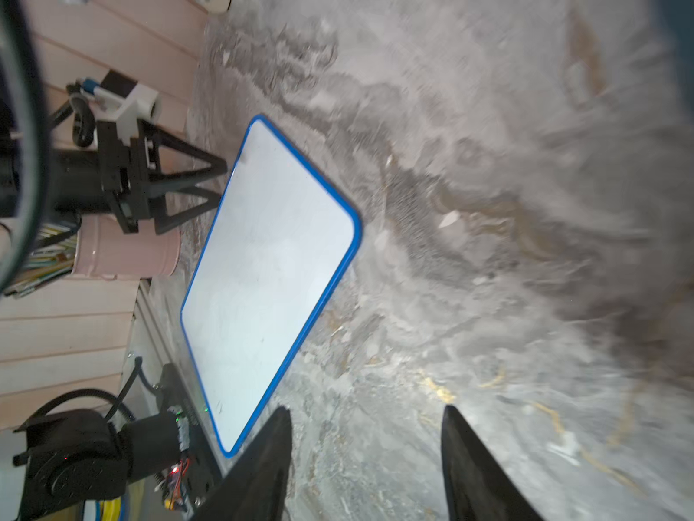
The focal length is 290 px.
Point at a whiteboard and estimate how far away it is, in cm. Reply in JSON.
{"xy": [284, 237], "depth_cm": 28.2}
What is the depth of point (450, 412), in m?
0.089
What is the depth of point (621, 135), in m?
0.129
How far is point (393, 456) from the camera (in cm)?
19.4
